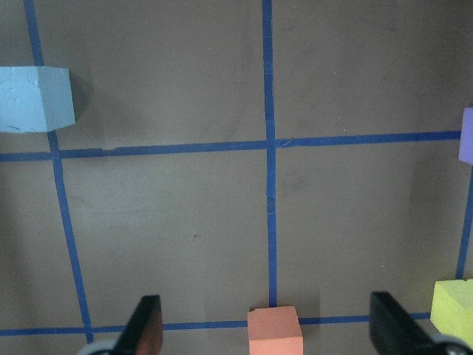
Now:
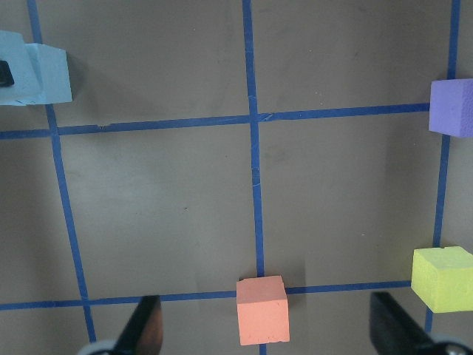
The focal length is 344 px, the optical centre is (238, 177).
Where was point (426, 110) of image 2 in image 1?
[456, 138]
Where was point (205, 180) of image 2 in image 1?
[217, 208]
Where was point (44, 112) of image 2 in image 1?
[45, 135]
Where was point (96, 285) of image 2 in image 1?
[100, 313]
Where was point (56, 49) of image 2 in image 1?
[58, 69]
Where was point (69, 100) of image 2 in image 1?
[72, 122]
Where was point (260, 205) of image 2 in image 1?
[275, 234]
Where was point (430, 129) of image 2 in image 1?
[460, 158]
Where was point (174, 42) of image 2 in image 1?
[186, 61]
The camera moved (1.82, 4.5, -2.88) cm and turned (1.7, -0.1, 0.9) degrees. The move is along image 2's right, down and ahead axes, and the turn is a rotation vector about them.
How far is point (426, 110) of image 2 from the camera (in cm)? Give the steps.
Match in image 1: (456, 138)
Lens distortion: small
Corrected for the turn = (456, 138) rotated by (-1.7, 0.1, -0.9) degrees = (456, 145)
Disparity in y = 145 - 110 = 35 px
Pixels from centre = 145 - 177 = -32 px
Depth = (focal length × move down - pixels from centre × move ahead) / disparity = (344 × 4.5 - (-32) × (-2.88)) / 35 = (1548 - 92.16) / 35 = 1455.84 / 35 = 41.6 cm
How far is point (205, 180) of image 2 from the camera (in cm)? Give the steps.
Match in image 1: (217, 208)
Lens distortion: small
Corrected for the turn = (217, 208) rotated by (-1.7, 0.1, -0.9) degrees = (218, 219)
Disparity in y = 219 - 180 = 39 px
Pixels from centre = 219 - 177 = 42 px
Depth = (focal length × move down - pixels from centre × move ahead) / disparity = (344 × 4.5 - 42 × (-2.88)) / 39 = (1548 - (-120.96)) / 39 = 1668.96 / 39 = 42.8 cm
